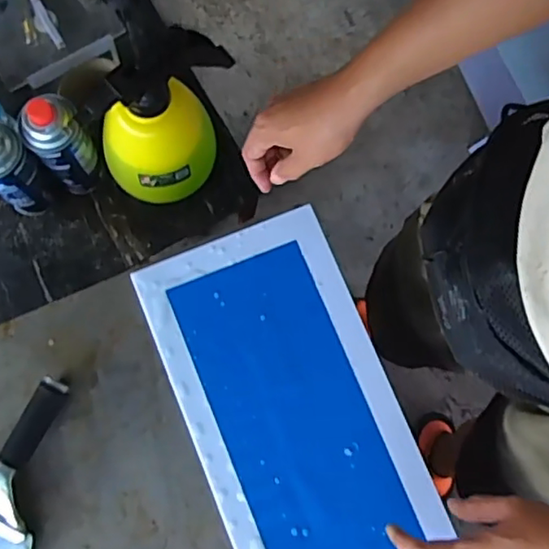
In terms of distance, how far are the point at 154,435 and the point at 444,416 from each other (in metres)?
0.921

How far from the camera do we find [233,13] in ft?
4.791

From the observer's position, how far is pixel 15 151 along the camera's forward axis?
0.632 m

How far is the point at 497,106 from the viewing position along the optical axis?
1.413 m

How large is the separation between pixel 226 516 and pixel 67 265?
38.4cm

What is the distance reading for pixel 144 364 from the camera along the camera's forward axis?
23.46 inches

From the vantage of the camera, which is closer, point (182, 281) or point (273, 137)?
point (273, 137)

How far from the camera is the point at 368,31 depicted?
1477 mm

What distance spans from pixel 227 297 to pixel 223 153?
0.255m

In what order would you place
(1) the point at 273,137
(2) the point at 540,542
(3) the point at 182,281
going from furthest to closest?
(3) the point at 182,281 > (1) the point at 273,137 > (2) the point at 540,542

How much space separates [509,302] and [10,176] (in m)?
0.525

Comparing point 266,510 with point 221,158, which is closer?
point 266,510

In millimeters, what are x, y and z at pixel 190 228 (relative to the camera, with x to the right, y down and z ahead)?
(-115, -63, 806)

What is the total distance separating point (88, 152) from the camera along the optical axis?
0.705m

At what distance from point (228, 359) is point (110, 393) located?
0.123m

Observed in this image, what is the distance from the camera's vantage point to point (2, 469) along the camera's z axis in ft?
1.765

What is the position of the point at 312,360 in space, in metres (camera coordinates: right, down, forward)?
(0.037, 0.086, 0.606)

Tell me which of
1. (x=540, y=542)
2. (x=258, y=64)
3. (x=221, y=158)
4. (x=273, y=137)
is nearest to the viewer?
(x=540, y=542)

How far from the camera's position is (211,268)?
1.999ft

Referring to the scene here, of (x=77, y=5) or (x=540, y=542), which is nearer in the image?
(x=540, y=542)

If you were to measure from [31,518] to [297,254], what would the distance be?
0.365m

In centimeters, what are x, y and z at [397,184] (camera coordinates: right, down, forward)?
(28.5, -21.2, 141.3)

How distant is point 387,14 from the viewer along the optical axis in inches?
58.63
